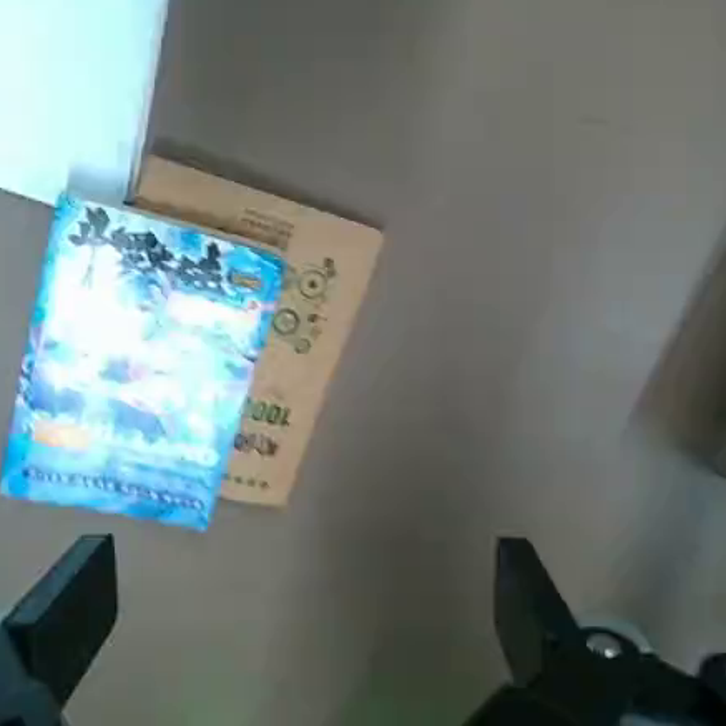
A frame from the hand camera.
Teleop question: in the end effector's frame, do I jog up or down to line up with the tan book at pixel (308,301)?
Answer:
Up.
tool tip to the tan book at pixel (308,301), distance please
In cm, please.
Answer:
31.6 cm.
